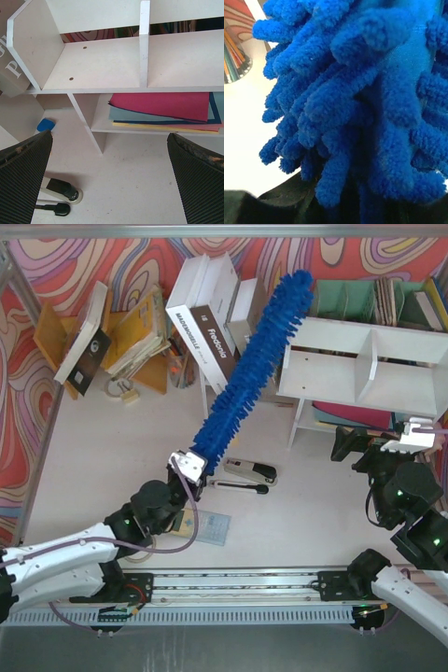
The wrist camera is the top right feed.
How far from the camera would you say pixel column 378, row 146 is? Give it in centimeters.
Close to 6.9 cm.

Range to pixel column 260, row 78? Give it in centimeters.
Around 50.3 cm.

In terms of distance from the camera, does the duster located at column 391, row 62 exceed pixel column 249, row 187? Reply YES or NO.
NO.

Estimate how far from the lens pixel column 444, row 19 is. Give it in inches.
Looks like 2.7 in.

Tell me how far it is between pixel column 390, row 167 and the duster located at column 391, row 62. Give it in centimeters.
That's roughly 2.8 cm.

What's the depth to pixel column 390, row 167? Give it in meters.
Depth: 0.065 m.

